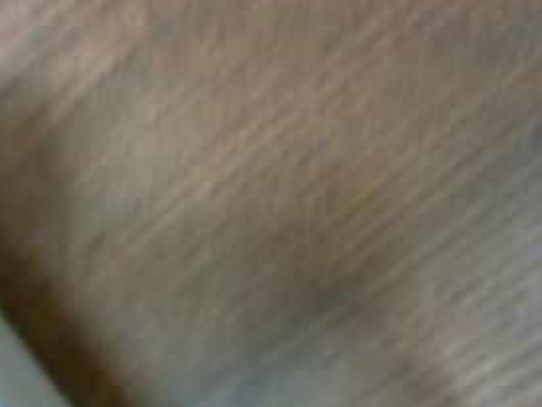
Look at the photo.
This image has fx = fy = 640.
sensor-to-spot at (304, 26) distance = 102 millimeters
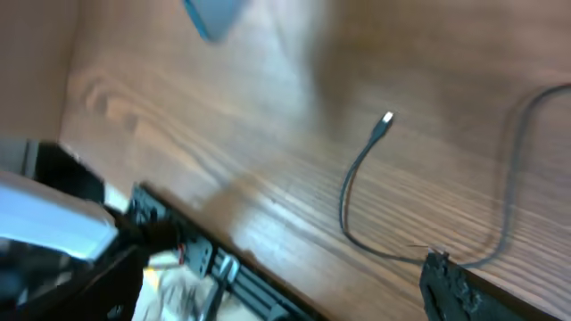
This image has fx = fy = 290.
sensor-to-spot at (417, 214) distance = 331 millimeters
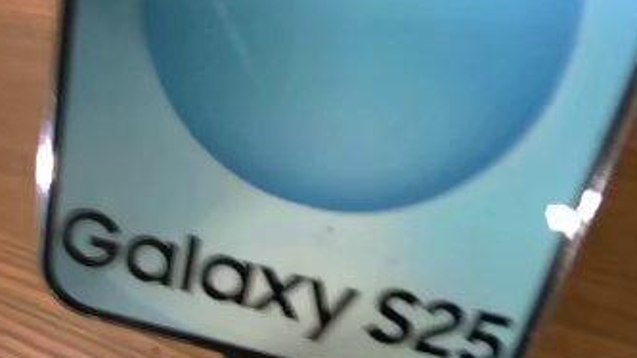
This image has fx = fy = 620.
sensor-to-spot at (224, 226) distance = 80 millimeters
